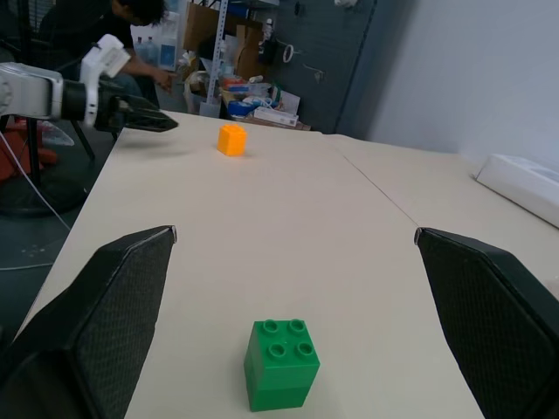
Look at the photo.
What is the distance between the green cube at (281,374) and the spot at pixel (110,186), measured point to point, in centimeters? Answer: roughly 28.8 centimeters
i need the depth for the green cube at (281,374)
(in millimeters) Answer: About 175 millimeters from the camera.
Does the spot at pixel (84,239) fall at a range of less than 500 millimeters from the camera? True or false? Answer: True
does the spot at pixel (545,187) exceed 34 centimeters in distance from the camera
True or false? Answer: True
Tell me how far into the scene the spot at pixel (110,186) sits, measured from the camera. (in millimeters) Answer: About 370 millimeters from the camera.
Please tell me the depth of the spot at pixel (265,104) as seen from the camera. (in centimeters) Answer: It's about 149.5 centimeters away.
